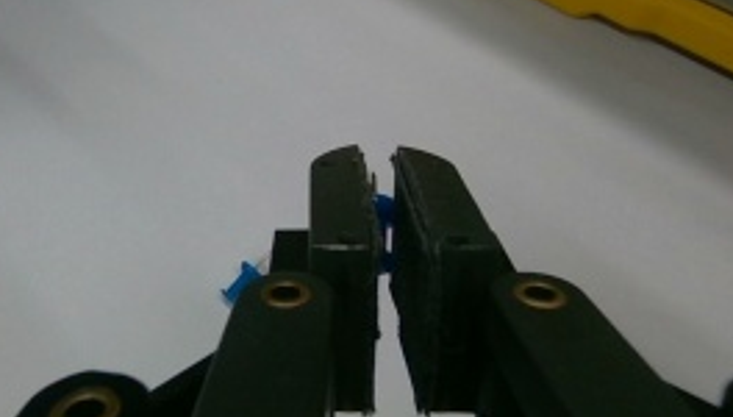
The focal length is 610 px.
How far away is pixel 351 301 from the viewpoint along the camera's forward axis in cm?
7.8

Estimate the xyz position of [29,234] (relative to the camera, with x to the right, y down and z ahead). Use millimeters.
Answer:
(-121, 10, 209)

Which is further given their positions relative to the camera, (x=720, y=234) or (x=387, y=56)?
(x=387, y=56)

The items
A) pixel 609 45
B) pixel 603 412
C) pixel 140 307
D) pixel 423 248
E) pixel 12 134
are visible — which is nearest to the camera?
pixel 603 412

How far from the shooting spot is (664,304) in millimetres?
200

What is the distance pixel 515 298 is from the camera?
72 mm

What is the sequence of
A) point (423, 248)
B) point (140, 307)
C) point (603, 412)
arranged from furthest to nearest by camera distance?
1. point (140, 307)
2. point (423, 248)
3. point (603, 412)

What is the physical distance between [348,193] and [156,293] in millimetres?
132

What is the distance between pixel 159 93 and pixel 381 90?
0.093 metres

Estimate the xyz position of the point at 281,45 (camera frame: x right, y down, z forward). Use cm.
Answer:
(-3.8, -7.2, 26.1)

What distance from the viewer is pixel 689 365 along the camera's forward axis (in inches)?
7.47

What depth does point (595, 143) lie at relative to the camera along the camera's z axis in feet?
0.767

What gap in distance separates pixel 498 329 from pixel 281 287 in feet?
0.082

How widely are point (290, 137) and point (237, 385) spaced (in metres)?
0.183

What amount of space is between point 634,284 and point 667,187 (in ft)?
0.143

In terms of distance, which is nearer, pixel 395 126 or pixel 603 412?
pixel 603 412

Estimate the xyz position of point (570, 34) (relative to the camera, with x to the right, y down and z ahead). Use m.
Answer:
(0.089, -0.076, 0.266)

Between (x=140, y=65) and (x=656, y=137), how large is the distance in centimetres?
21.3

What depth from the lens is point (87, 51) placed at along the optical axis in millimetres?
259

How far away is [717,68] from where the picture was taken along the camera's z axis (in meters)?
0.256

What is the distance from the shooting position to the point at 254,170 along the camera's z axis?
22.5 cm

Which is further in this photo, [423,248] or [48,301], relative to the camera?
[48,301]

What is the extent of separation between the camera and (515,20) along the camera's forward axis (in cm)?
27.1
